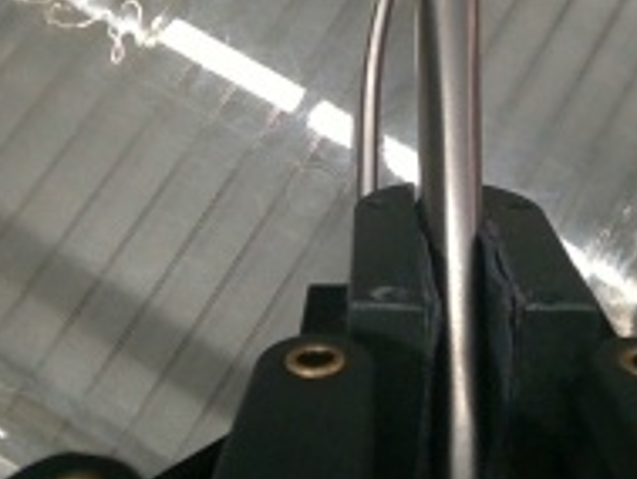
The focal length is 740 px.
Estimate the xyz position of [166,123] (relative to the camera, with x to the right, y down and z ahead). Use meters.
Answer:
(-0.031, -0.024, 0.152)

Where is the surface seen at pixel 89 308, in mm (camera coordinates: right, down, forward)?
(-44, 13, 147)

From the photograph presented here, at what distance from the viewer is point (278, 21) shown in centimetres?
15.5

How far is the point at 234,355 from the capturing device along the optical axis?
0.481 feet

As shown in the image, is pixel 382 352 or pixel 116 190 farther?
pixel 116 190

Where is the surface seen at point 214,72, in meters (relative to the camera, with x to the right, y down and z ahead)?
(-0.022, -0.035, 0.153)

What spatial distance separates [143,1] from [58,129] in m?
0.032

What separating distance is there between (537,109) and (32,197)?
106mm

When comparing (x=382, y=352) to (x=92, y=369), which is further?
(x=92, y=369)

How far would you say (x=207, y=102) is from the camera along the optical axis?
15.2 cm

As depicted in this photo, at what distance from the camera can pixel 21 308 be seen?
0.147 m

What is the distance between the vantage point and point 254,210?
0.492 ft

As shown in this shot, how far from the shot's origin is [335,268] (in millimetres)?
149

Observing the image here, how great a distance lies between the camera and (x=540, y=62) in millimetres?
156

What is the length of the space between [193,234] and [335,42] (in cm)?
5.0

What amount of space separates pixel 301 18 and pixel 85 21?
4.5 cm

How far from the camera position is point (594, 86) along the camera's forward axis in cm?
15.6

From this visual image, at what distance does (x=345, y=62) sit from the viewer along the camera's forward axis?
0.154m

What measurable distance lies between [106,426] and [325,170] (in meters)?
0.065

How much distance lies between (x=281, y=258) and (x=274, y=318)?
0.012 meters
